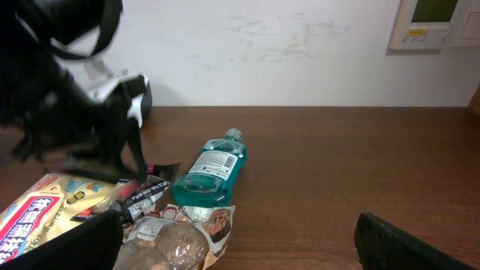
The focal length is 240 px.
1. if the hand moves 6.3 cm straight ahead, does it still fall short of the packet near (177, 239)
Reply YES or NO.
YES
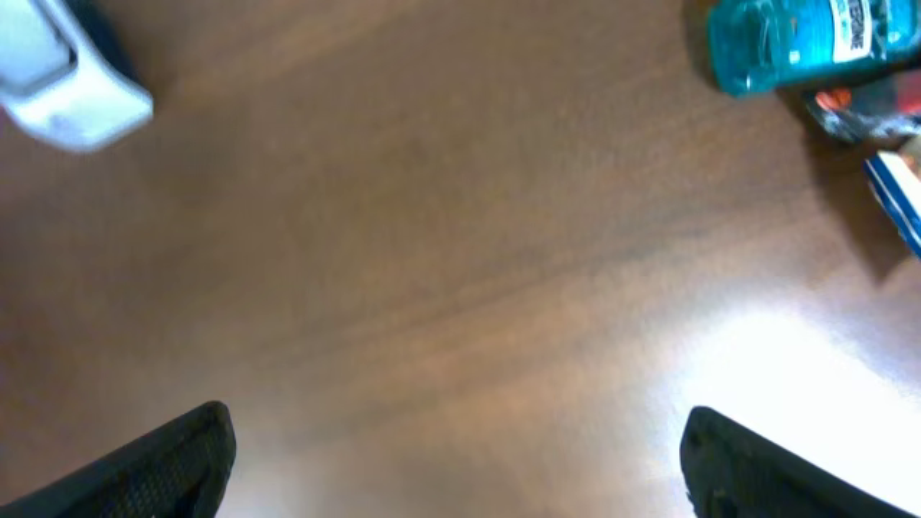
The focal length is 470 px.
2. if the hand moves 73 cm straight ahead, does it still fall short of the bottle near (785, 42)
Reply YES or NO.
NO
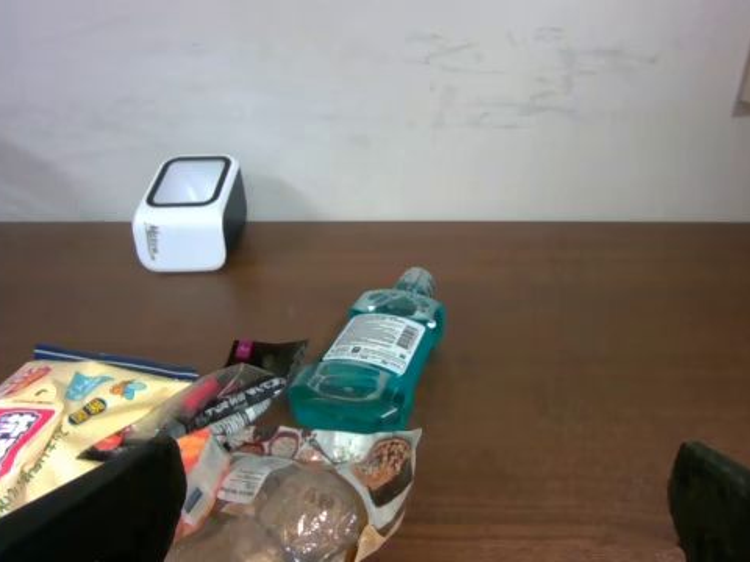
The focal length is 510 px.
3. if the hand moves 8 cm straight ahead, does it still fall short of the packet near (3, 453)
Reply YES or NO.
YES
